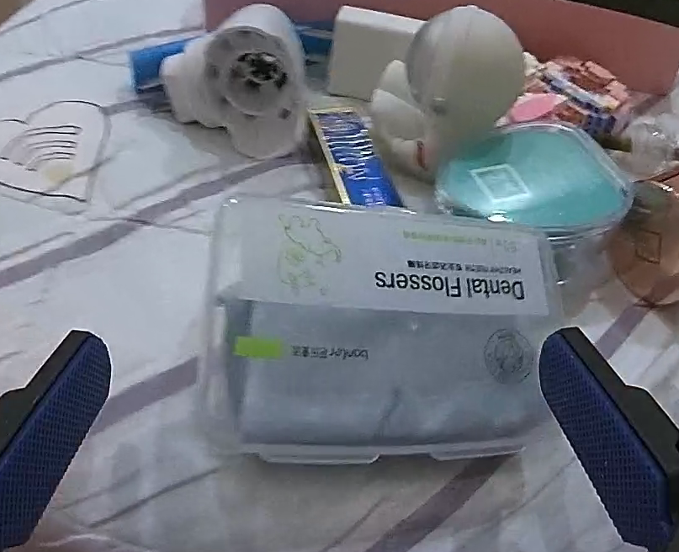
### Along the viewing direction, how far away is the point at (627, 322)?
6.3 in

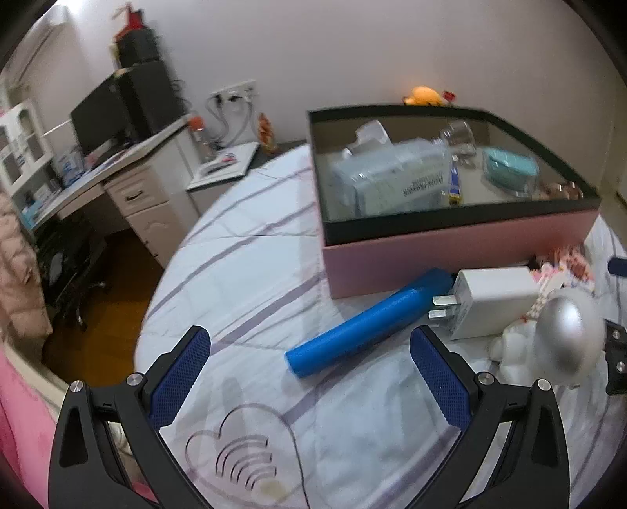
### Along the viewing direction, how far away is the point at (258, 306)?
6.0 in

